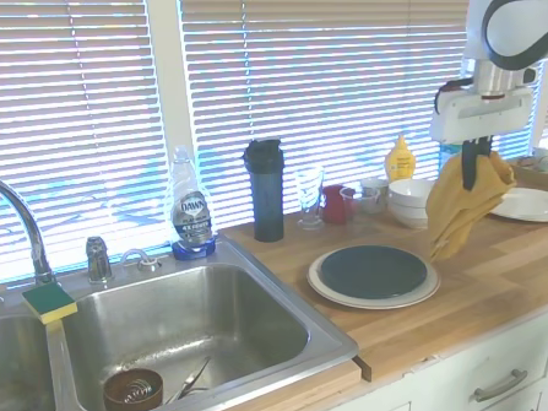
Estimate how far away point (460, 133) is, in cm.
79.1
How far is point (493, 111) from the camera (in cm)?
80.4
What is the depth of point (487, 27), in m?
0.643
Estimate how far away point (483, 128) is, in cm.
81.0
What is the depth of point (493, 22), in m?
0.632
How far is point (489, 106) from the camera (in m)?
0.799
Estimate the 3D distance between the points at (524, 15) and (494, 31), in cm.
3.9
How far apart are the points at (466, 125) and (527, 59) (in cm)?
16.8
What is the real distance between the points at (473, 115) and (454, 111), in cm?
4.6
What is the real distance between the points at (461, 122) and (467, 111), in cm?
2.0
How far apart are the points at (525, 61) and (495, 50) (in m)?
0.040
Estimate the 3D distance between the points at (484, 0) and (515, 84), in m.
0.138
